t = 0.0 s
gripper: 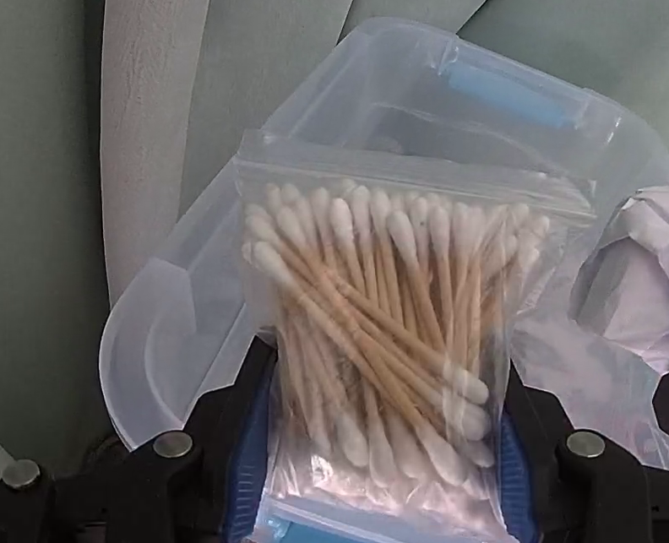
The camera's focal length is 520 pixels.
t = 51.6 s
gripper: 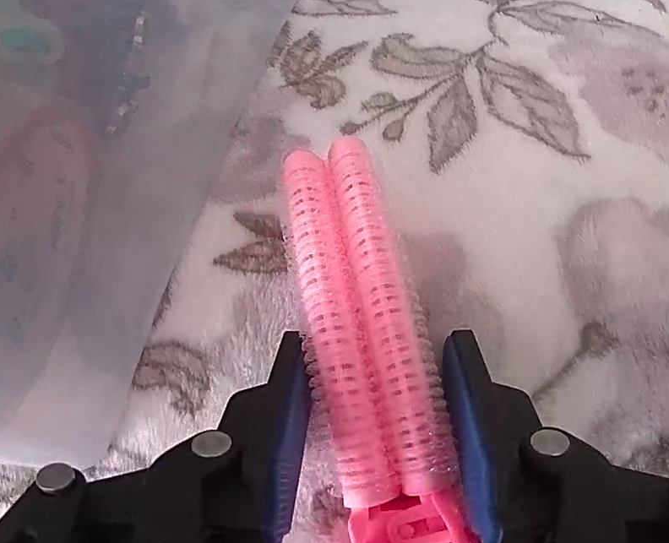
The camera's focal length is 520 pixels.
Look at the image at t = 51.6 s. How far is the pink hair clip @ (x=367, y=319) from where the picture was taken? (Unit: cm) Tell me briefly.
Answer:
Depth: 10.4 cm.
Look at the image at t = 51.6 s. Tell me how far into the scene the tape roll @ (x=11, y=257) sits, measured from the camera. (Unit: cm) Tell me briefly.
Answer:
Estimated at 8.2 cm.
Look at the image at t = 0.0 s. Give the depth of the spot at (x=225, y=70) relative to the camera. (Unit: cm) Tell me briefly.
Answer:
About 25.7 cm from the camera.
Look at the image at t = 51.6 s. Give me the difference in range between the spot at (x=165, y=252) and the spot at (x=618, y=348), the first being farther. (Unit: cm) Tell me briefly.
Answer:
Looks like 2.4 cm.
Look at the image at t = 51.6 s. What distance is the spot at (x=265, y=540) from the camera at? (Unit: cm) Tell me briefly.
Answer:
Depth: 7.0 cm.
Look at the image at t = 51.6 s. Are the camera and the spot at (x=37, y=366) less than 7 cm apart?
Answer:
no
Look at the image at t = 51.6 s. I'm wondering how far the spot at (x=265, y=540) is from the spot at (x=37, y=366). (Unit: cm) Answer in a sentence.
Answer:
The distance is about 6.1 cm.
